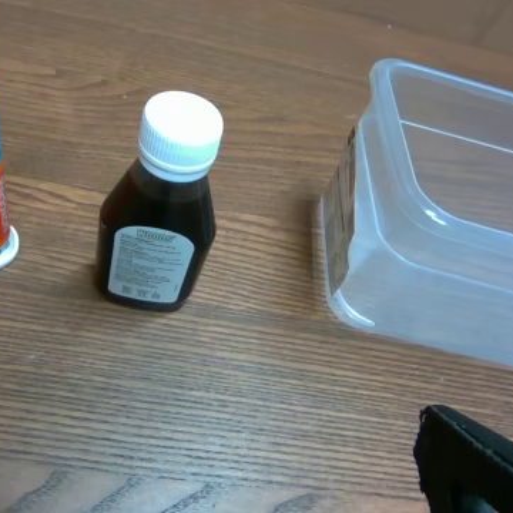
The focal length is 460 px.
Q: Across, is the white cap near (181, 130) bigger than 40 mm? Return JSON.
A: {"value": false}
Q: Seen from the camera, which is farther off, the container near (485, 200) or the white cap near (181, 130)? Return JSON.
A: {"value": "container"}
